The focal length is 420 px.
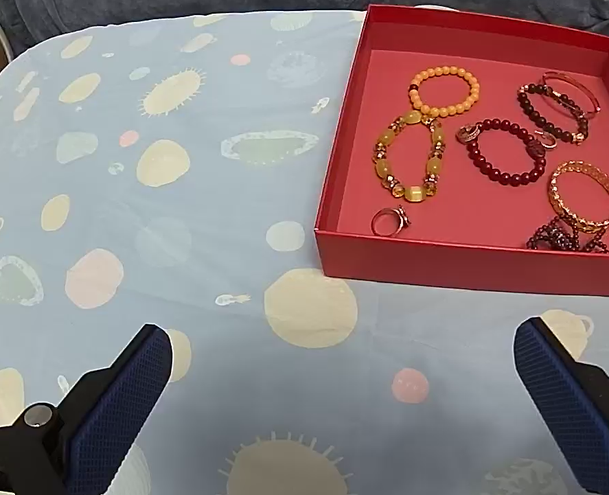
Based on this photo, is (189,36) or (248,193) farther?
(189,36)

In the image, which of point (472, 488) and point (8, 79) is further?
point (8, 79)

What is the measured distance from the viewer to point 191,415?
214 millimetres

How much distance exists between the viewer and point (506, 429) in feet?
0.61

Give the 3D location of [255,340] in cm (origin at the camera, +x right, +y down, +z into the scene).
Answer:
(-2.8, 5.2, 23.4)

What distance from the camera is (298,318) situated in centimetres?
23.7

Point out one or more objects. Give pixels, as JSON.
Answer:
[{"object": "ring", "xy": [392, 223]}]

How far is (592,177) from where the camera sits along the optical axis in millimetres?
257

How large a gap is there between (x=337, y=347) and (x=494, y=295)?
0.10m

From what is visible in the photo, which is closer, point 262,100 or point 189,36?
point 262,100

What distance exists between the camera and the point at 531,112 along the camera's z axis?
0.29 m

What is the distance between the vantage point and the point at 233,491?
191 millimetres

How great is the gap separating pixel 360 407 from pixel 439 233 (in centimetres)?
11.6

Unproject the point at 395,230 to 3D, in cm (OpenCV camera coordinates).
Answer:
(5.6, -1.0, 25.7)

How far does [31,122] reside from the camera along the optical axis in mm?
379

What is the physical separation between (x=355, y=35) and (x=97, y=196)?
283mm

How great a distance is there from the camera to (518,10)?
2.204 ft

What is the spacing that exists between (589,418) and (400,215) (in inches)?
7.85
